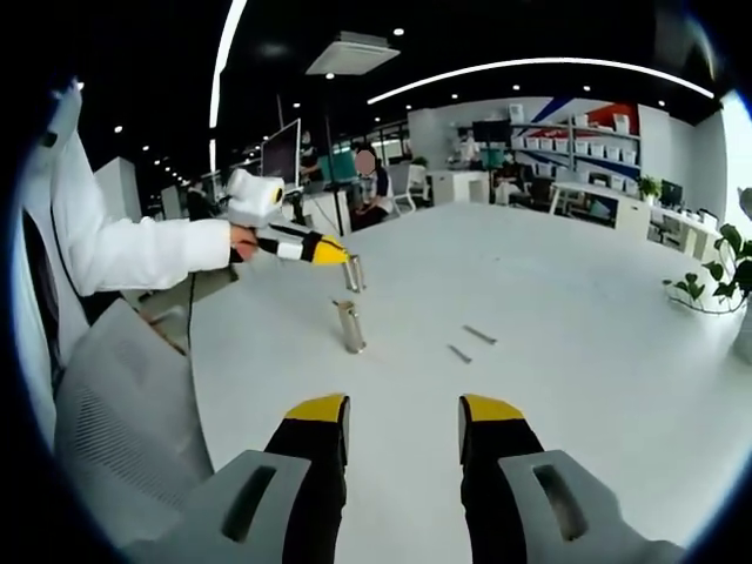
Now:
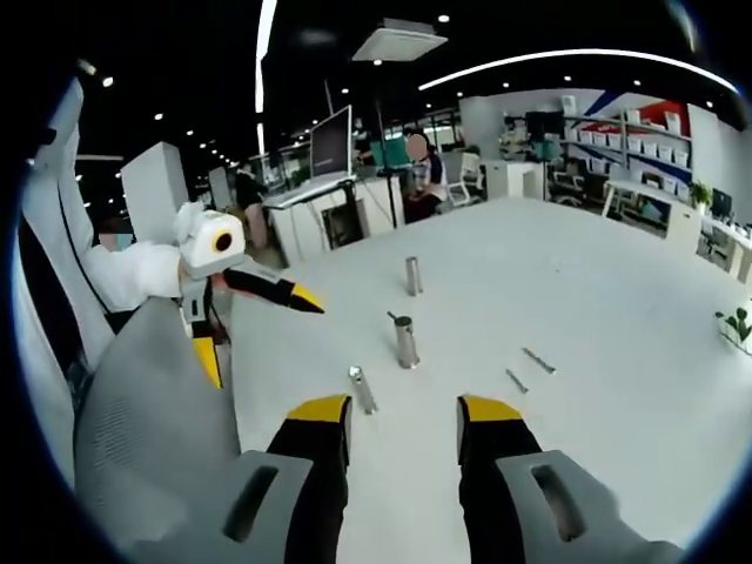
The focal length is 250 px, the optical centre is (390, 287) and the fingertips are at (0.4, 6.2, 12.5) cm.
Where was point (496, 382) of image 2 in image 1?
[440, 356]
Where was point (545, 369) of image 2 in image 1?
[487, 341]
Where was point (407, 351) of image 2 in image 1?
[353, 338]
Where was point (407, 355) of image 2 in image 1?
[353, 341]
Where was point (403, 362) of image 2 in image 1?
[350, 348]
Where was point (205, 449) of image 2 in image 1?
[168, 440]
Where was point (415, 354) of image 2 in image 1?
[361, 339]
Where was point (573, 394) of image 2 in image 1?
[519, 361]
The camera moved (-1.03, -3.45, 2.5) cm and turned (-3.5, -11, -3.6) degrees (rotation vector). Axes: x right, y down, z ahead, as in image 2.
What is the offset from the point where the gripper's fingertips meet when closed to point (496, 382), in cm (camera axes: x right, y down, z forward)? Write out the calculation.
In image 1: (440, 356)
Lens distortion: too large to triangulate
Depth by eye: about 24.2 cm
Right of the camera: about 11.6 cm
Down from the camera: about 10.3 cm
From the fingertips = (right, down, depth) - fingertips = (11.6, 10.3, 24.2) - (0.4, 6.2, 12.5) = (11.2, 4.1, 11.7) cm
Is that point where the fingertips would close? no
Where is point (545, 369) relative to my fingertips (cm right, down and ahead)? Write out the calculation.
In image 1: (487, 341)
Lens distortion: too large to triangulate
Depth by eye: about 23.8 cm
Right of the camera: about 18.0 cm
Down from the camera: about 9.5 cm
From the fingertips = (right, down, depth) - fingertips = (18.0, 9.5, 23.8) - (0.4, 6.2, 12.5) = (17.6, 3.3, 11.3) cm
Is that point where the fingertips would close? no
